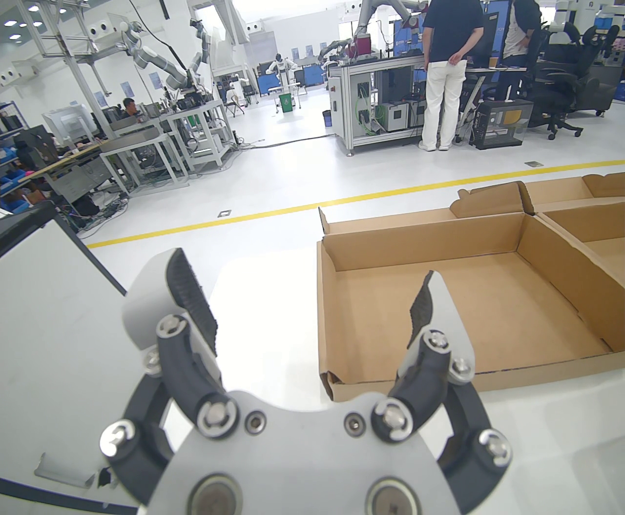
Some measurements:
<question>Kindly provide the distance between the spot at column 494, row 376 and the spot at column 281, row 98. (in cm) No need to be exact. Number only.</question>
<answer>650</answer>
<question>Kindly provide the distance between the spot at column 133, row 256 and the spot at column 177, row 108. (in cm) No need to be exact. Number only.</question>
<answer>224</answer>
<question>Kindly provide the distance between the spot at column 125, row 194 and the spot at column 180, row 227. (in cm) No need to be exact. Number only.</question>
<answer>192</answer>
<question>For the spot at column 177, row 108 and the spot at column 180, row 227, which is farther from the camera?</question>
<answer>spot at column 177, row 108</answer>
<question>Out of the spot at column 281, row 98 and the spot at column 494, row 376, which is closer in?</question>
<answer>spot at column 494, row 376</answer>
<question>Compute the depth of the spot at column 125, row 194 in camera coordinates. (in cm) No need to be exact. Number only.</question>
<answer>339</answer>
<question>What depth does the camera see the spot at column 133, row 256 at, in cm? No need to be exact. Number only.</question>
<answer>207</answer>
